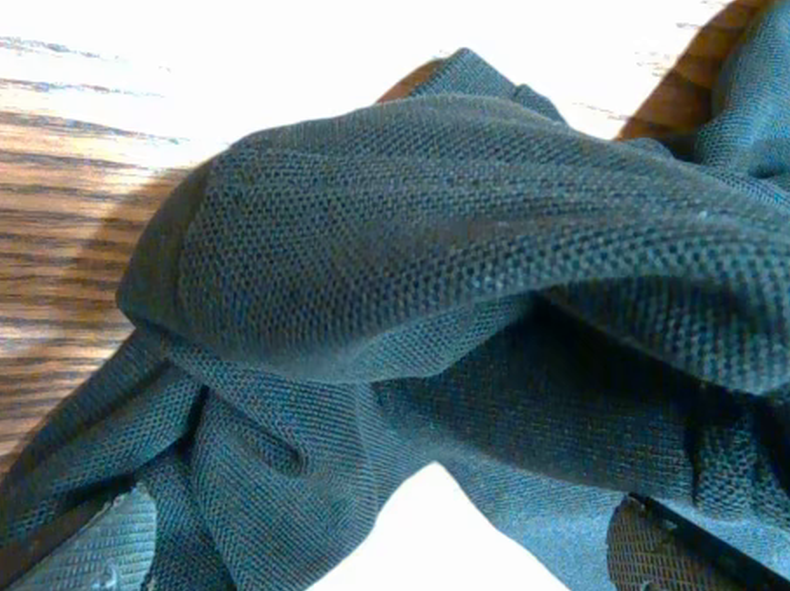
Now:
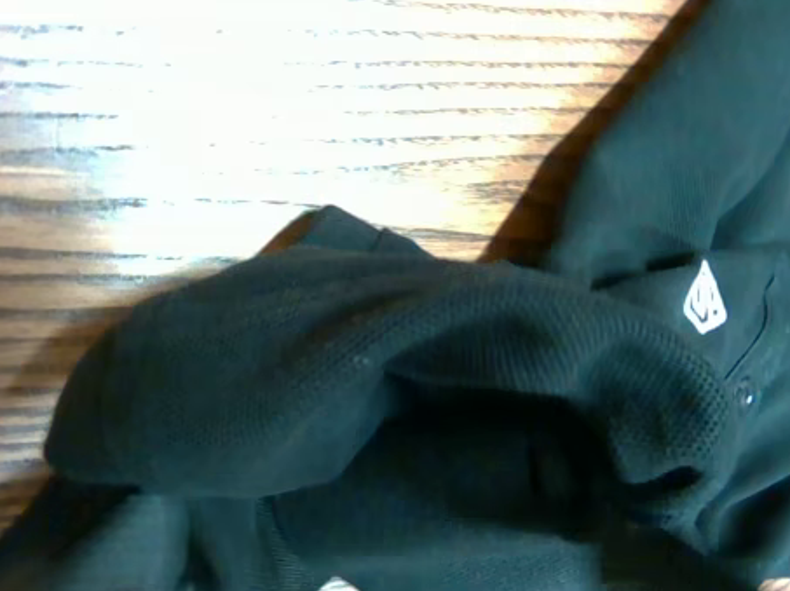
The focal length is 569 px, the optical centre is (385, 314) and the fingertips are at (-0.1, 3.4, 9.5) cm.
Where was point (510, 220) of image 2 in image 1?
[652, 99]
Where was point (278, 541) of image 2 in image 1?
[374, 423]
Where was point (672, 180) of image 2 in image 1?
out of view
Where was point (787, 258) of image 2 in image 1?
out of view
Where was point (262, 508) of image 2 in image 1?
[359, 385]
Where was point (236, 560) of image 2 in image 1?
[324, 437]
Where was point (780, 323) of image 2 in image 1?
out of view
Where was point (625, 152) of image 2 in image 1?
out of view
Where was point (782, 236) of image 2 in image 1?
out of view
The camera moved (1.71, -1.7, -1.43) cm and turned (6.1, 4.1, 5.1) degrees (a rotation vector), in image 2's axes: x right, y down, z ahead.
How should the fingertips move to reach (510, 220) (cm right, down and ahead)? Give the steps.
Same point in image 1: (652, 99)
Lens distortion: small
Without the rotation = (652, 99) rotated by (-6.1, -4.1, -5.1) degrees = (580, 151)
Parallax in x = 580 - 510 = 70 px
Pixels from centre = 580 - 385 = 195 px
Depth = (focal length * move right - pixels from centre * move ahead) / parallax = (569 * 1.71 - 195 * (-1.43)) / 70 = (972.99 - (-278.85)) / 70 = 1251.84 / 70 = 17.9 cm
Right of the camera = (x - centre x) * depth / focal length = (510 - 385) * 17.9 / 569 = 3.9 cm
Down from the camera = (y - centre y) * depth / focal length = (220 - 314) * 17.9 / 569 = -3.0 cm
From the fingertips = (right, down, depth) - fingertips = (3.9, -3.0, 17.9) - (-0.1, 3.4, 9.5) = (4.0, -6.4, 8.4) cm
Would closing now pinch that exact spot? no
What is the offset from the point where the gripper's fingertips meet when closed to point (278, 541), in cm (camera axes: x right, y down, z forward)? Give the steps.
Same point in image 1: (374, 423)
Lens distortion: small
Without the rotation = (374, 423) rotated by (-6.1, -4.1, -5.1) degrees = (345, 490)
Parallax in x = 345 - 278 = 67 px
Pixels from centre = 345 - 385 = -40 px
Depth = (focal length * move right - pixels from centre * move ahead) / parallax = (569 * 1.71 - (-40) * (-1.43)) / 67 = (972.99 - 57.2) / 67 = 915.79 / 67 = 13.7 cm
Right of the camera = (x - centre x) * depth / focal length = (278 - 385) * 13.7 / 569 = -2.6 cm
Down from the camera = (y - centre y) * depth / focal length = (541 - 314) * 13.7 / 569 = 5.5 cm
From the fingertips = (right, down, depth) - fingertips = (-2.6, 5.5, 13.7) - (-0.1, 3.4, 9.5) = (-2.5, 2.1, 4.2) cm
Would closing now pinch that exact spot? no
